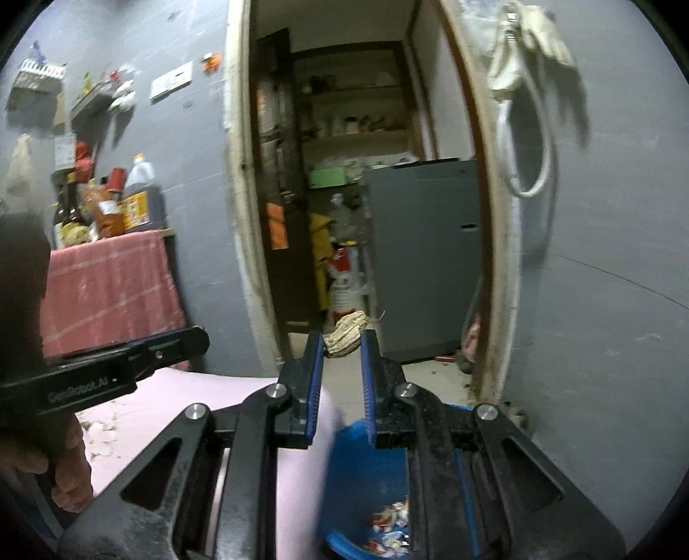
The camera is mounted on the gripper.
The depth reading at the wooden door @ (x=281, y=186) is 1.428 m.
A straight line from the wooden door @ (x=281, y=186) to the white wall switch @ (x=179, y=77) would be 0.907 m long.
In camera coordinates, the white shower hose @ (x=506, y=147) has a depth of 0.542 m.
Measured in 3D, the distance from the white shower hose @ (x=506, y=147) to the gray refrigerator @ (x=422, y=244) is 0.520 m.
